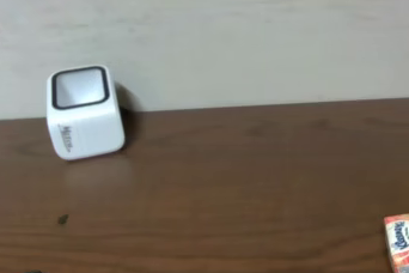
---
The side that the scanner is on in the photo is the left.
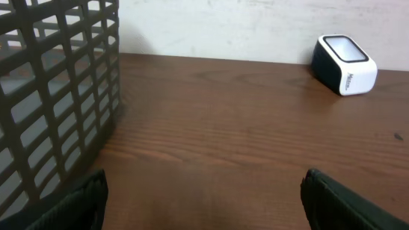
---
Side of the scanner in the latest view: right.
